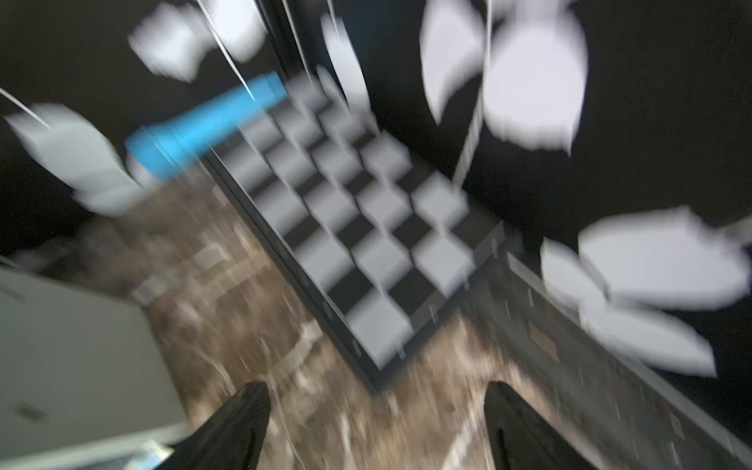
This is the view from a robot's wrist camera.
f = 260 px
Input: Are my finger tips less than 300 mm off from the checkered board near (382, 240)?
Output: Yes
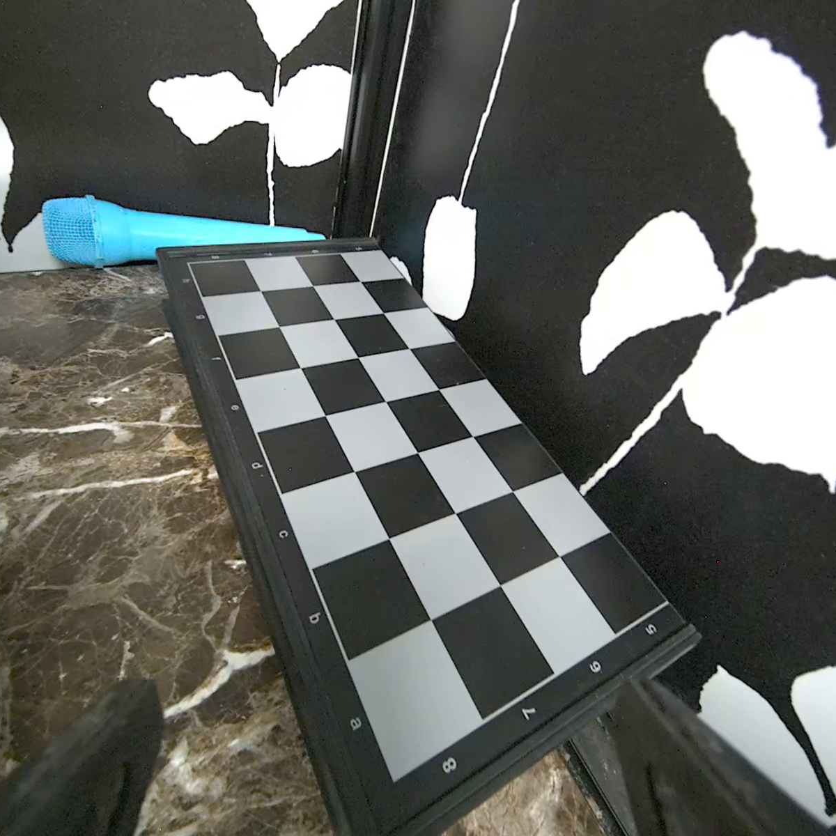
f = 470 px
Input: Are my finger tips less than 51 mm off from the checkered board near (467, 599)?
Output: No
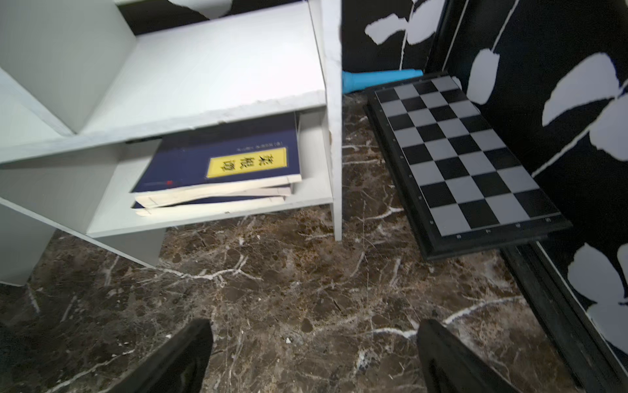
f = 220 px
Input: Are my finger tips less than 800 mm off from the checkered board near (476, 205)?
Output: Yes
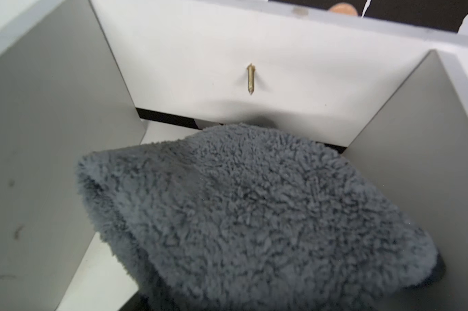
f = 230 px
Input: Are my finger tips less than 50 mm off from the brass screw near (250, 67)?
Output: No
